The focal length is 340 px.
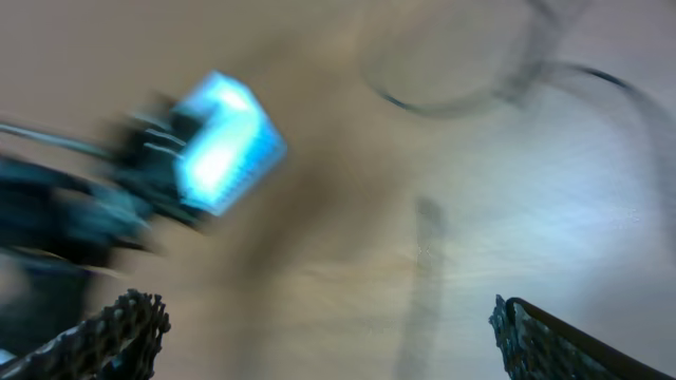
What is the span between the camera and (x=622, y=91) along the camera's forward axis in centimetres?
31.2

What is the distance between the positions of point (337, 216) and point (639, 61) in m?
0.350

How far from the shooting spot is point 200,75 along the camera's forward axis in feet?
2.072

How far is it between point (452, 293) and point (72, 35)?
2.094 feet

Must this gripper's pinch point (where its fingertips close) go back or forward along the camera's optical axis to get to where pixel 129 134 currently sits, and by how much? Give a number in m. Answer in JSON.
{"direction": "forward", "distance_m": 0.185}

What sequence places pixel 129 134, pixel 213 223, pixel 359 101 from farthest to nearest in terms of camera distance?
1. pixel 213 223
2. pixel 359 101
3. pixel 129 134

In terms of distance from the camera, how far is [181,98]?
691 mm

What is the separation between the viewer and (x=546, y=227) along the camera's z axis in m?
0.325

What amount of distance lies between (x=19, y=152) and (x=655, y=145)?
116.5 cm

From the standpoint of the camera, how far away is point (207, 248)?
60.9 cm

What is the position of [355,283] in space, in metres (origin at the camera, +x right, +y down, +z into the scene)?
(0.026, 0.119, 0.430)

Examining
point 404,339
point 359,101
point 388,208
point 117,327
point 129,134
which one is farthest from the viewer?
point 359,101

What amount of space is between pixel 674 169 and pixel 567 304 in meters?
0.142

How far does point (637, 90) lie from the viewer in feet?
1.003

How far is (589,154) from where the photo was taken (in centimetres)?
31.7

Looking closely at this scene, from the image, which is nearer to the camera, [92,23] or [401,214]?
[401,214]

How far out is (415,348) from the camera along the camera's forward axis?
37.2 cm

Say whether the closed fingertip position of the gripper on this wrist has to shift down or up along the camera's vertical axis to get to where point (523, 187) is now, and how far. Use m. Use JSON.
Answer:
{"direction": "up", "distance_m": 0.036}

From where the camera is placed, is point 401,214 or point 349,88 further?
point 349,88

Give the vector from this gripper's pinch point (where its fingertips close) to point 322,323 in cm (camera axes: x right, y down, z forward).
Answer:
(-1.6, 14.1, 35.0)

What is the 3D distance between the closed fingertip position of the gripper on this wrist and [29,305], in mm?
285

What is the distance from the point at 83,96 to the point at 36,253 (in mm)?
504

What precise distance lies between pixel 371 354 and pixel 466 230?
18.1cm

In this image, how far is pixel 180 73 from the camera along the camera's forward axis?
0.619m

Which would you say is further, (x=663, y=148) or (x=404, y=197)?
(x=404, y=197)

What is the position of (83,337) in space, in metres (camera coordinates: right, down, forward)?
(-0.050, 0.030, 0.068)

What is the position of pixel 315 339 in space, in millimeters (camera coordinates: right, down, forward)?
(-25, 197, 446)
